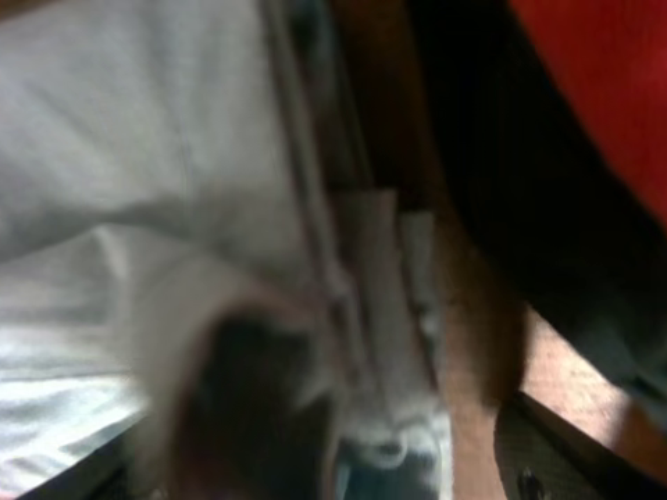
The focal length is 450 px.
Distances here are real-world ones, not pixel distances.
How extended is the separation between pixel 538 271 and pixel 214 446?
6.0cm

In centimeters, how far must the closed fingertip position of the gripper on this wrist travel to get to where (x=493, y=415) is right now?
3.2

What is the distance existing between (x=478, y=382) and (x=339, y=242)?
0.048 metres

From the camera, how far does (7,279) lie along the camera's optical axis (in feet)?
0.284

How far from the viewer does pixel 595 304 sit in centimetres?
6.1

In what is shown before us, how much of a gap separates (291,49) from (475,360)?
6.8 cm

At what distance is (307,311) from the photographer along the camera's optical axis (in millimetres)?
71

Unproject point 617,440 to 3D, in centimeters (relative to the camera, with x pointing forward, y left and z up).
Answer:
(9.3, -6.1, -4.1)

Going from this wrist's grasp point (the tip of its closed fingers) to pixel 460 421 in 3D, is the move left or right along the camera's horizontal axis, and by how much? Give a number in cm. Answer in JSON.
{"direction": "right", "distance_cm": 2.5}

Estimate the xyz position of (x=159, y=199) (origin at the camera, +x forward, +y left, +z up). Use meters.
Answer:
(0.075, 0.029, 0.008)

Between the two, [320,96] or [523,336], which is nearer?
[320,96]

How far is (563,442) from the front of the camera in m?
0.068

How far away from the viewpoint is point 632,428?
0.296 feet

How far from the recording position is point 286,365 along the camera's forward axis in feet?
0.243

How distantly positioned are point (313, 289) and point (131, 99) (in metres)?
0.039

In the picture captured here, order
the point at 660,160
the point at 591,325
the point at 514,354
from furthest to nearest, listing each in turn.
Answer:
1. the point at 514,354
2. the point at 591,325
3. the point at 660,160

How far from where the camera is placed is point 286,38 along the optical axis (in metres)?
0.061

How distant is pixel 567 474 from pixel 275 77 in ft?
0.233

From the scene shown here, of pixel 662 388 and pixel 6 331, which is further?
pixel 6 331

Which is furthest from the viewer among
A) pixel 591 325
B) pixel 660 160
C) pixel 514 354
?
pixel 514 354

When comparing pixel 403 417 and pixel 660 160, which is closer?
pixel 660 160

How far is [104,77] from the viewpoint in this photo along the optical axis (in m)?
0.067

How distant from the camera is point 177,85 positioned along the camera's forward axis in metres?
0.065

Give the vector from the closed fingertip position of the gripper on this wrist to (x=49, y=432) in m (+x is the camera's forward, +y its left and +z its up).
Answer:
(0.015, 0.072, -0.009)

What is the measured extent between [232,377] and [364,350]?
0.073 feet

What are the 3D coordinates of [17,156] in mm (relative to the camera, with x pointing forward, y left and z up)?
(77, 53, 16)
